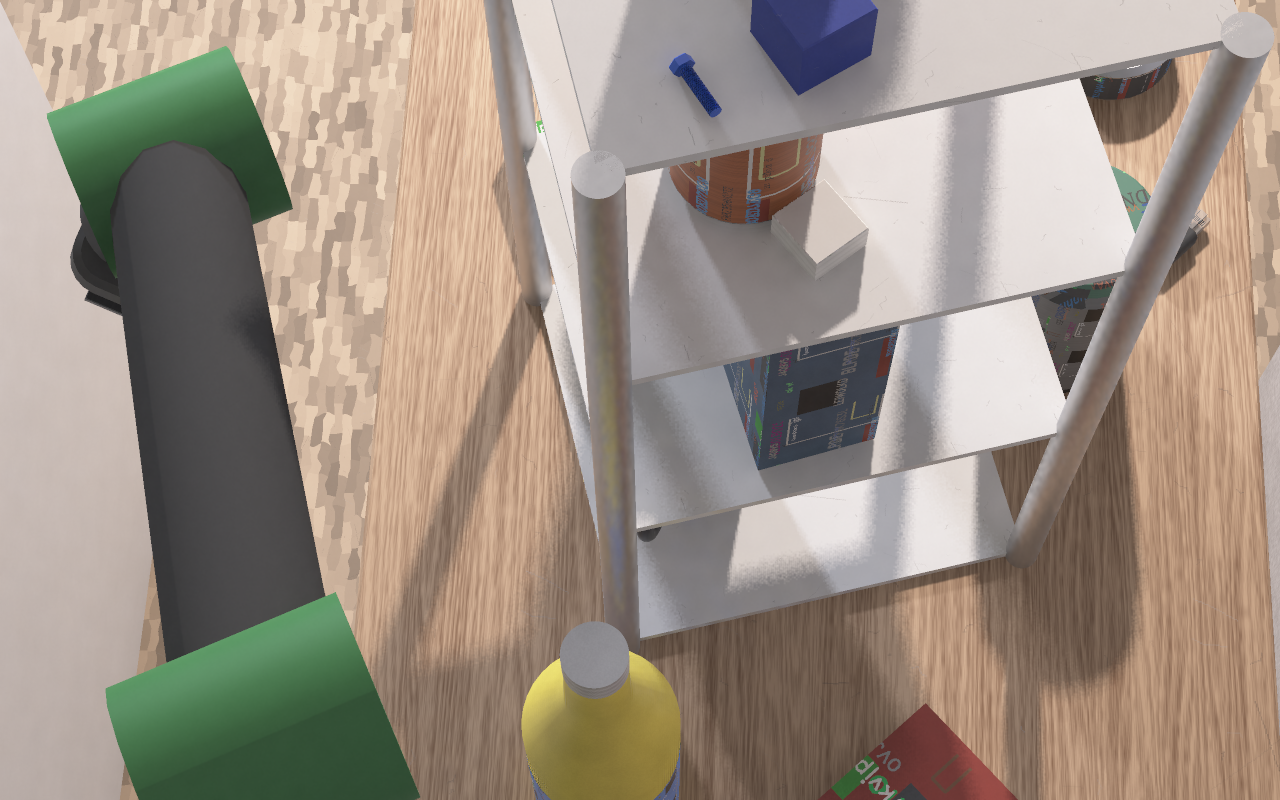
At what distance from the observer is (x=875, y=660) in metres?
1.31

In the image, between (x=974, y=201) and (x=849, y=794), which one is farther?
(x=849, y=794)

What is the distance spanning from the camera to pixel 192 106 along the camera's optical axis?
38.10 inches

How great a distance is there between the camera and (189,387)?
2.816ft

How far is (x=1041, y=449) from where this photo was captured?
1.36m

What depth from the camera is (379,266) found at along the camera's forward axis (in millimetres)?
2288

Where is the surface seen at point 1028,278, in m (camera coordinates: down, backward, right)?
(-0.052, -0.989, 0.165)

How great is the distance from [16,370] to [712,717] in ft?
2.24

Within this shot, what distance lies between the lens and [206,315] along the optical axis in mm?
886

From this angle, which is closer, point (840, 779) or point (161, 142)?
point (161, 142)

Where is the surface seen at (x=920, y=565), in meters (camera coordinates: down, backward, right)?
(0.094, -1.329, 0.160)

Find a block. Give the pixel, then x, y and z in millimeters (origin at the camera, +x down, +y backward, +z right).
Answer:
[819,230], at (-71, -980, 75)

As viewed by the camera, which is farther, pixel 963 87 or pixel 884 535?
pixel 884 535

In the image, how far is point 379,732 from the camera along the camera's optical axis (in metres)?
0.74

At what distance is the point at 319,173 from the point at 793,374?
135.3cm

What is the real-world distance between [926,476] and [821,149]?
380mm

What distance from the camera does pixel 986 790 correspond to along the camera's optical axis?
1.27 m

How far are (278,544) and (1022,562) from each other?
0.62 meters
